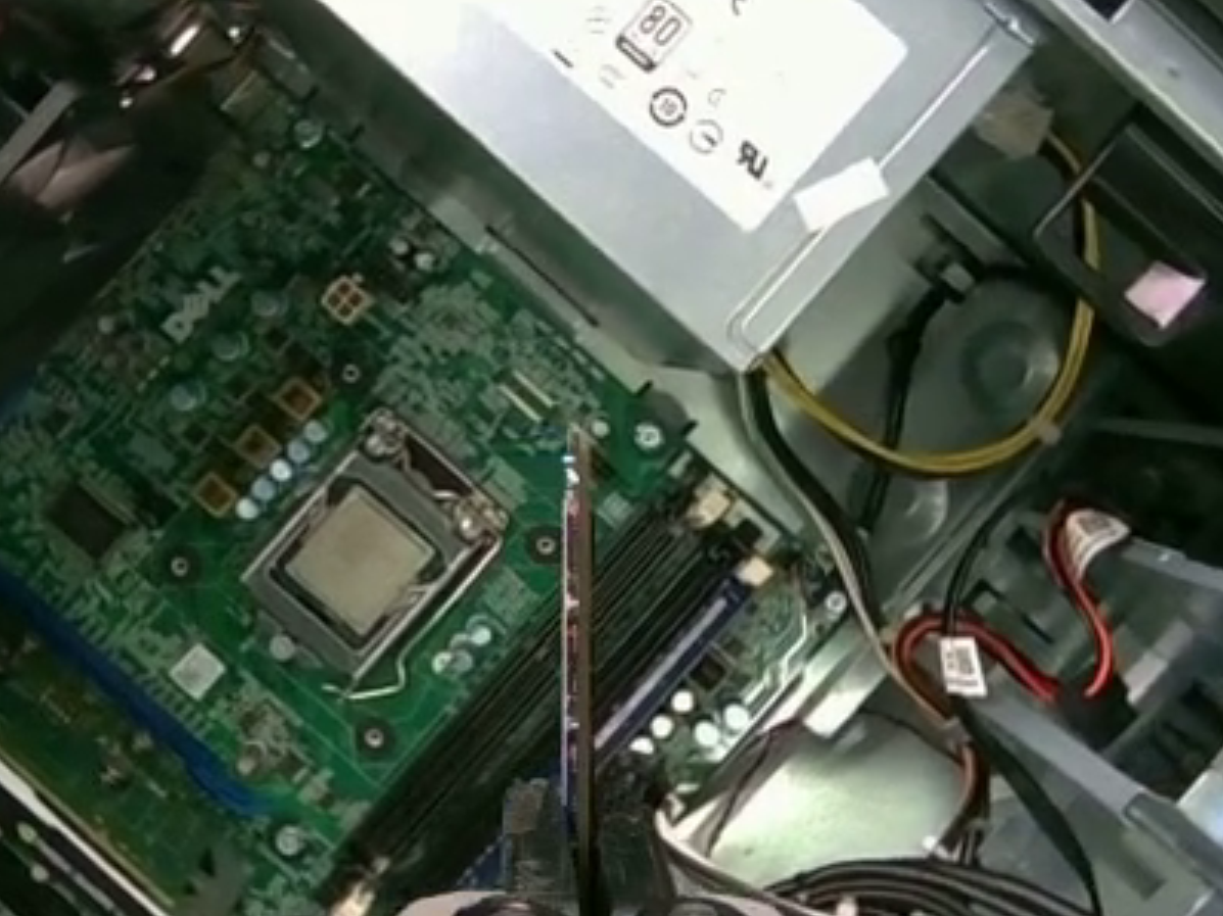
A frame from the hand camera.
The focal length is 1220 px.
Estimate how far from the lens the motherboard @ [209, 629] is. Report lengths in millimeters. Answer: About 352 millimeters.
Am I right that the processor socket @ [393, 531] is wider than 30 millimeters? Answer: Yes.
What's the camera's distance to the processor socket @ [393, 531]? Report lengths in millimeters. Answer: About 346 millimeters.
